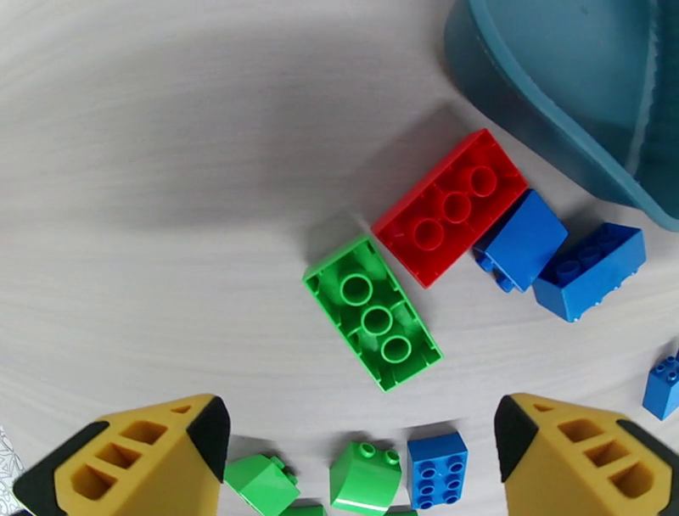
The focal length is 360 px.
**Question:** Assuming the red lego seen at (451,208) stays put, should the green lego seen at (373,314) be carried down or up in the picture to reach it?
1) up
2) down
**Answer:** 1

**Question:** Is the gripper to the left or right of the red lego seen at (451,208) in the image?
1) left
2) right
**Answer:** 1

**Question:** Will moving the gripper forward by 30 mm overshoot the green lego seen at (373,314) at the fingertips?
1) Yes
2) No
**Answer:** 2

